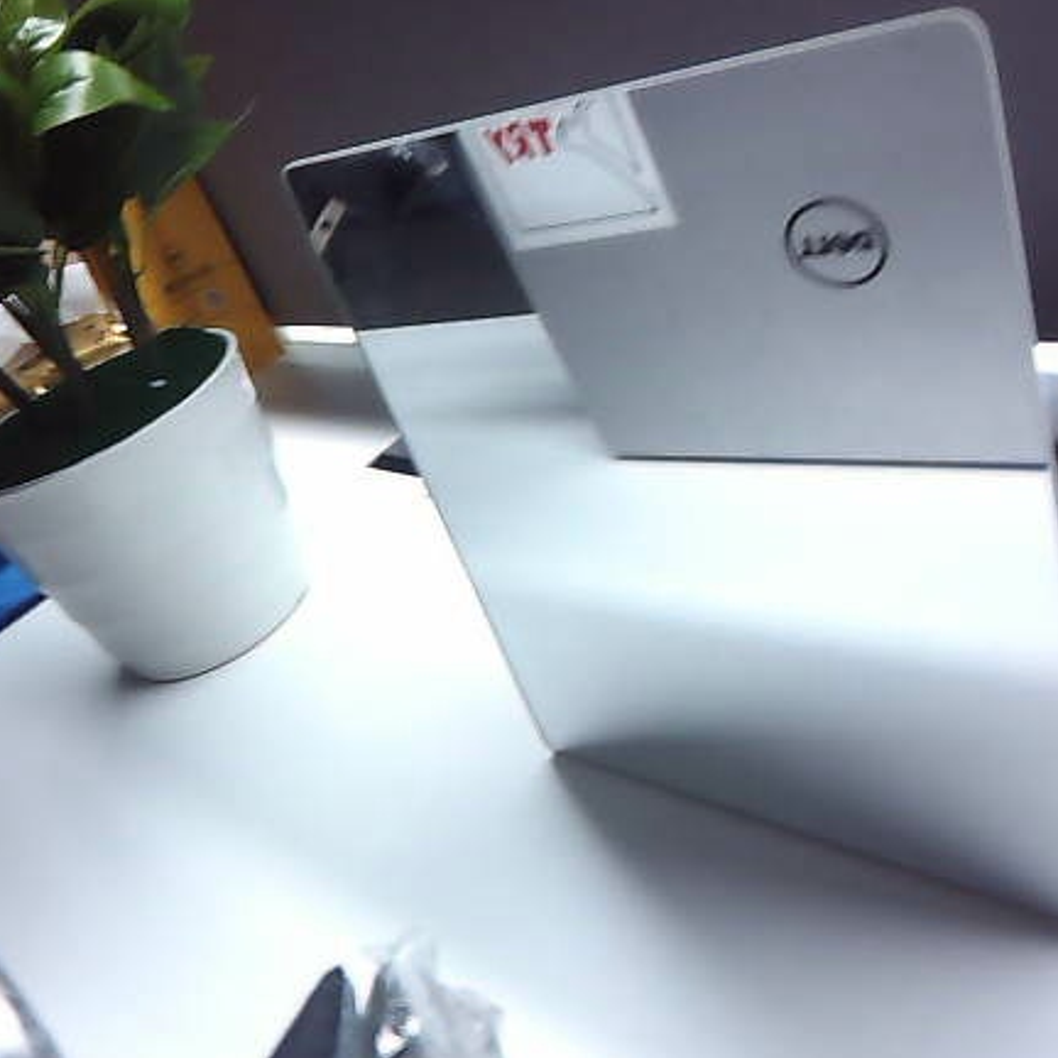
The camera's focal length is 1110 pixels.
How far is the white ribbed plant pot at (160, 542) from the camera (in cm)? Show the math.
Actual size ≈ 12.5 cm
Edges: (40, 582), (274, 469)
Size in pixels = sqrt((274 - 40)^2 + (582 - 469)^2) = 260 px
Distance = focal length * actual size / size in pixels = 1110 * 12.5 / 260 = 53.4 cm
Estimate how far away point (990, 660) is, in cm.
24.9
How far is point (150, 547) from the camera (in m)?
0.524
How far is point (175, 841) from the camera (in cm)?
46.7
